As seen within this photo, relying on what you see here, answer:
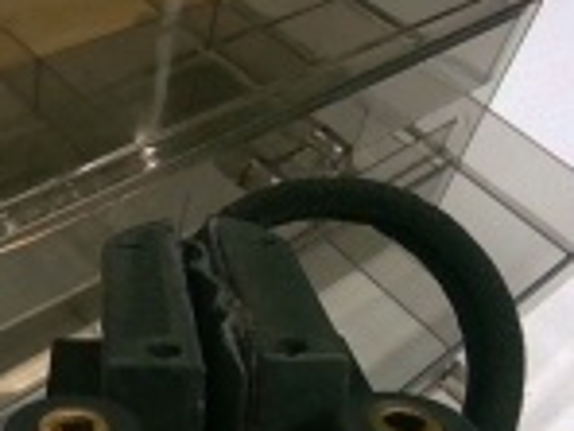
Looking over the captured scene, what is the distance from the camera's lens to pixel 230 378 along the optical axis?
0.273ft

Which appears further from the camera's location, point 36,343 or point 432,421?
point 36,343

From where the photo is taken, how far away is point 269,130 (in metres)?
0.220

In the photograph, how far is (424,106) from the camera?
290 millimetres

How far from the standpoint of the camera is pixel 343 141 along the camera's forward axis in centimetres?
24.2

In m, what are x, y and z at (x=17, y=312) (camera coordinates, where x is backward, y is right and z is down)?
(-0.184, -0.061, 0.022)

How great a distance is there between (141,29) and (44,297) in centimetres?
11.3

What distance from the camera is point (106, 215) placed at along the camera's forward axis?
0.188 metres

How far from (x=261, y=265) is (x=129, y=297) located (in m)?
0.016

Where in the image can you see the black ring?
[447, 265]

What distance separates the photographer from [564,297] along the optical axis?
35.7 cm

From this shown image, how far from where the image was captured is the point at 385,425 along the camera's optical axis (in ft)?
0.252

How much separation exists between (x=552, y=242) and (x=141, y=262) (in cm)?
24.1

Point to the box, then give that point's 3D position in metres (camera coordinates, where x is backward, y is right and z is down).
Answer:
(63, 48), at (-0.253, -0.068, -0.051)

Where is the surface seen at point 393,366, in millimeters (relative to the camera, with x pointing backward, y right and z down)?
(-307, 36, 53)

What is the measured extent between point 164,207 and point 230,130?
2.5 centimetres

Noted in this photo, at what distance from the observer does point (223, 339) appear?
0.088 meters
